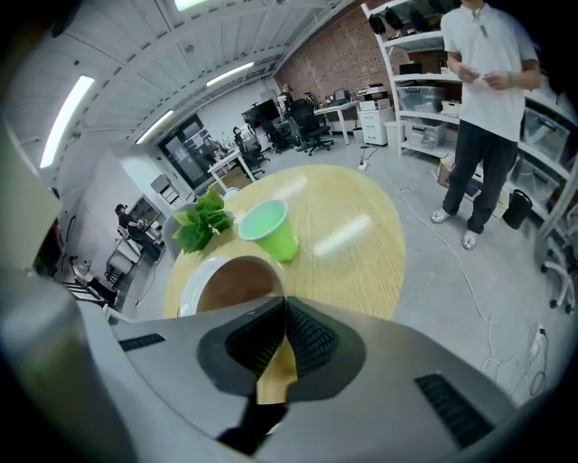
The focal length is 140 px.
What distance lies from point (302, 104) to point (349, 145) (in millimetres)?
1309

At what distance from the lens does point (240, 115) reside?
3741 millimetres

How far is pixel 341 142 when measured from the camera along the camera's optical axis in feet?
8.210

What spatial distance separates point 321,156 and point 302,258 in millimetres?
2645

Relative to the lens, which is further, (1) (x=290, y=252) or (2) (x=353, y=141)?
(2) (x=353, y=141)

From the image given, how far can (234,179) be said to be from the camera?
226.8 cm

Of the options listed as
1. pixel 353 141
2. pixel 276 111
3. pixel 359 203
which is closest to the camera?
pixel 359 203

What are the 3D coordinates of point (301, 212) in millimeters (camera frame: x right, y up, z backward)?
(28, 32, -275)

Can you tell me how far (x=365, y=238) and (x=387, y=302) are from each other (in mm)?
91

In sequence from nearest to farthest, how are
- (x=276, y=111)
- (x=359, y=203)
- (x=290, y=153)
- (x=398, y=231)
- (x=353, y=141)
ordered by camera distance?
(x=398, y=231) < (x=359, y=203) < (x=353, y=141) < (x=290, y=153) < (x=276, y=111)

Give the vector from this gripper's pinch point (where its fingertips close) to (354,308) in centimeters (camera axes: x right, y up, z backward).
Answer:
(8.1, -3.6, -2.3)

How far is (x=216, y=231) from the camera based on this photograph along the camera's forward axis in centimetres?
38.4

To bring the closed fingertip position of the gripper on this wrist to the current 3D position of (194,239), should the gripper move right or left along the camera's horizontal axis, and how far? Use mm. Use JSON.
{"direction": "left", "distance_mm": 244}

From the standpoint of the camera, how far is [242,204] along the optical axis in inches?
16.78

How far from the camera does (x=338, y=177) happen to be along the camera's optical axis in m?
0.306

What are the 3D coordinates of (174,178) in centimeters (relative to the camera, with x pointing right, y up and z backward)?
(-385.0, 170.0, -369.1)

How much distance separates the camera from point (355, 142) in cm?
225.4

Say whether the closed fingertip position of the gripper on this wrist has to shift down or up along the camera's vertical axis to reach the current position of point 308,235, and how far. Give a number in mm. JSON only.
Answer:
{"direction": "up", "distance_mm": 41}

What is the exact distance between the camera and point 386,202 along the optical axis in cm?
19.9

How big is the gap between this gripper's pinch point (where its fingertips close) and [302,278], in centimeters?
8.1

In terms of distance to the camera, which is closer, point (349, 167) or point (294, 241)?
point (294, 241)

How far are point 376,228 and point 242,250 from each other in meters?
0.248

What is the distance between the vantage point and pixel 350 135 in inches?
102.94

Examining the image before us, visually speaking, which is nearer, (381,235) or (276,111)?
(381,235)

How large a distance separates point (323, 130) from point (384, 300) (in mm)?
2965

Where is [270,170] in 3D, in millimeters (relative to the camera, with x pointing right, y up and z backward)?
(-394, 1328, -2957)

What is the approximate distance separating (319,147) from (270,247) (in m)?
3.253
